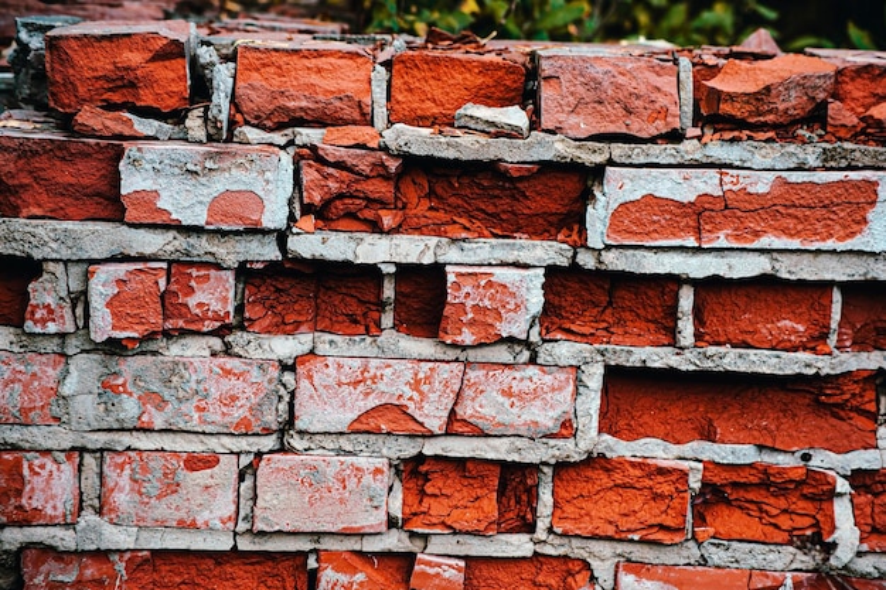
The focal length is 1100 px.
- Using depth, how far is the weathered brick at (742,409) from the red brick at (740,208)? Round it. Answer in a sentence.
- I'd say 19 centimeters.
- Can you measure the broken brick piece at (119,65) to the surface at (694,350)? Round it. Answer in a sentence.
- I'd say 57 centimeters.
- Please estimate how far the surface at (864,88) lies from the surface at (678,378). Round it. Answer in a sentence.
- It comes to 31 centimeters.
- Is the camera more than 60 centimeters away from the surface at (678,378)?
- Yes.
